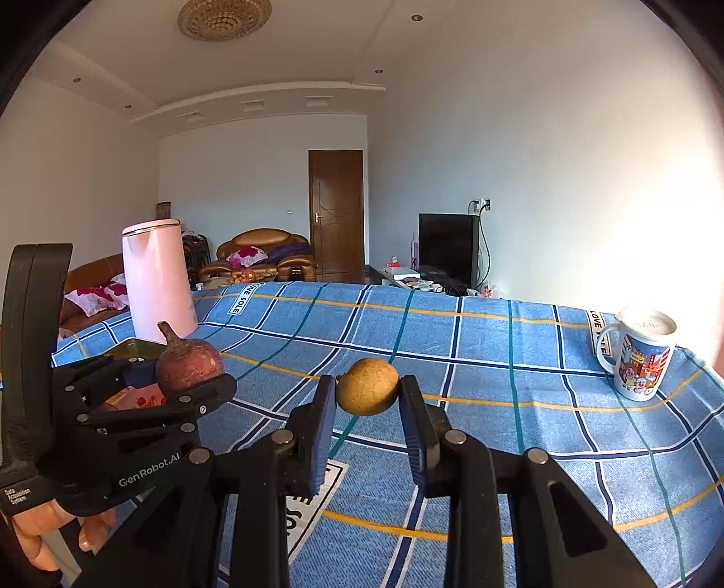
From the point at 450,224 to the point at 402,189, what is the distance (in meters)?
1.454

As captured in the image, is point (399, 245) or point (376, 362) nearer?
point (376, 362)

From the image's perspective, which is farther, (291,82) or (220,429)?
(291,82)

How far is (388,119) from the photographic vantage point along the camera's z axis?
2.980 meters

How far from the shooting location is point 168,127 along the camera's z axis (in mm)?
2842

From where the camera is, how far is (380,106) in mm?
3193

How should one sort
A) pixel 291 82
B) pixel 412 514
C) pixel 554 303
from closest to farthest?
pixel 412 514 < pixel 554 303 < pixel 291 82

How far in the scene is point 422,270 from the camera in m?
2.228

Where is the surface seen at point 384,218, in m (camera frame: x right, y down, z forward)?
(0.265, -1.257, 3.623)

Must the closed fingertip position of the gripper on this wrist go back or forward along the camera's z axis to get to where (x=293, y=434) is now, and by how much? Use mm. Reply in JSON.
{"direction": "back", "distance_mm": 53}

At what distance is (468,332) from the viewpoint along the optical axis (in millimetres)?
370

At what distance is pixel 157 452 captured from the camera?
7.8 cm

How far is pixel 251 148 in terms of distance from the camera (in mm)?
3604

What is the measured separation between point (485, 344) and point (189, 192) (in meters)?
4.800

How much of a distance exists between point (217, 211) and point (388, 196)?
8.742 ft

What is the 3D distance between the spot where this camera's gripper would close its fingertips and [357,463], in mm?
111

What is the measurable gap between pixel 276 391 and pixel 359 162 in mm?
4622

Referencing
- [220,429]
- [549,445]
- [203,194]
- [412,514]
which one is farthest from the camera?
[203,194]

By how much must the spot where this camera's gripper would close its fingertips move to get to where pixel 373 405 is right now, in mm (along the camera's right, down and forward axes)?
(2, 2, -20)

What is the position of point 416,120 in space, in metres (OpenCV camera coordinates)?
(0.512, -1.891, 2.249)

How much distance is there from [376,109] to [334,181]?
1.380 metres

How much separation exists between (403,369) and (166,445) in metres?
0.284

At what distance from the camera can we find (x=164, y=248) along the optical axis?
378mm

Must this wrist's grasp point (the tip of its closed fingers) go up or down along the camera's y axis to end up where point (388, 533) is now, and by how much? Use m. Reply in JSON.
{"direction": "down", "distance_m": 0.107}

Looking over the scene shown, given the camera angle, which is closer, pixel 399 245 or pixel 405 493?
pixel 405 493

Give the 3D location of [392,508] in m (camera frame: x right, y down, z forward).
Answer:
(0.019, 0.137, 0.158)

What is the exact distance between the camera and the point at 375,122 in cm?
348.6
